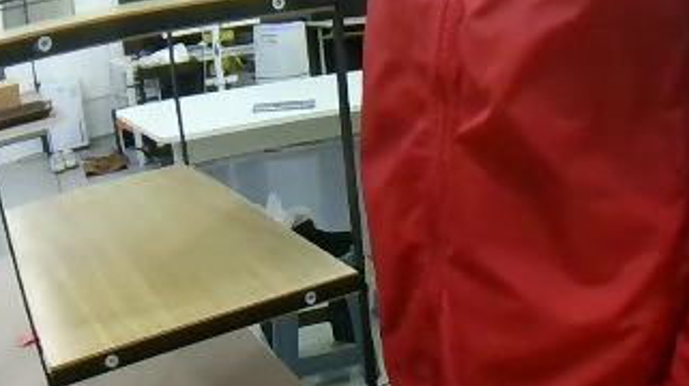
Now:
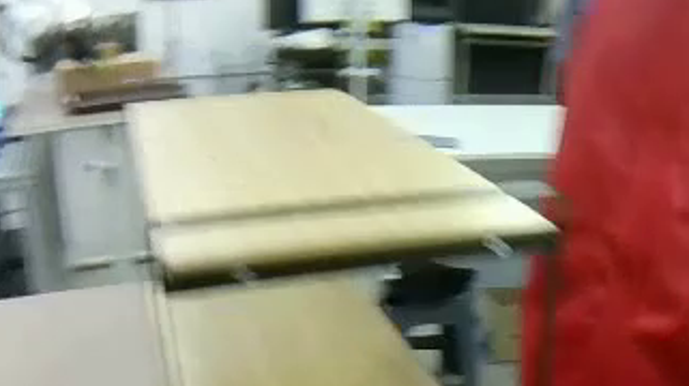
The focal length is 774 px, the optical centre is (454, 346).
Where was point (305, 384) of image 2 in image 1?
[146, 240]
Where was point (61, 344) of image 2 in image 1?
out of view
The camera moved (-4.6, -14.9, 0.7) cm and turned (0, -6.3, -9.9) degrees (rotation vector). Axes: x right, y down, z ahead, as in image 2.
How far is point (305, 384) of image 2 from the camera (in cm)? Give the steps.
Match in image 1: (146, 240)
Lens distortion: too large to triangulate
Estimated depth ≈ 59.2 cm
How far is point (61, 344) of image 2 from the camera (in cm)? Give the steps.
Match in image 1: out of view, so can't triangulate
Estimated depth ≈ 92.4 cm
